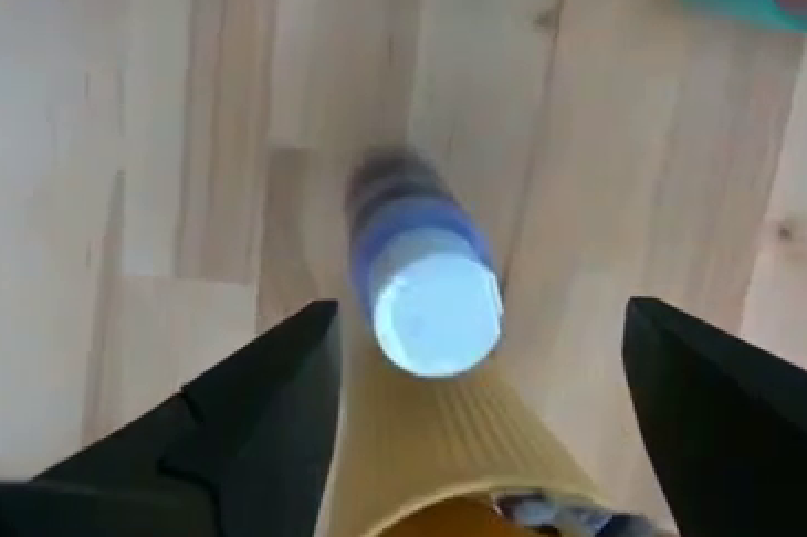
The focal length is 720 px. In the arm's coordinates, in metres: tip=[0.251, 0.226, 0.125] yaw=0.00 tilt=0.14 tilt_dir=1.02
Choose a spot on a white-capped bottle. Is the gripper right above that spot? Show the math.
White-capped bottle: pixel (432, 308)
Spot straight below the gripper: (470, 259)
Gap right in the picture ~ -0.008 m
Gap up in the picture ~ -0.009 m
Picture right, in the arm's axes = (cos(yaw), sin(yaw)) = (cos(0.00), sin(0.00)) = (1.000, 0.000)
Picture up, in the arm's axes = (-sin(yaw), cos(yaw)) = (0.000, 1.000)
Move = gap right * picture right + gap up * picture up = -0.008 * (1.000, 0.000) + (-0.009) * (0.000, 1.000) = (-0.008, -0.009) m
New position = tip + move = (0.251, 0.226) + (-0.008, -0.009) = (0.243, 0.217) m
Distance to move = sqrt((-0.008)**2 + (-0.009)**2) = 0.012 m
Lined up (within 0.02 m)? 0.012 < 0.02, so yes
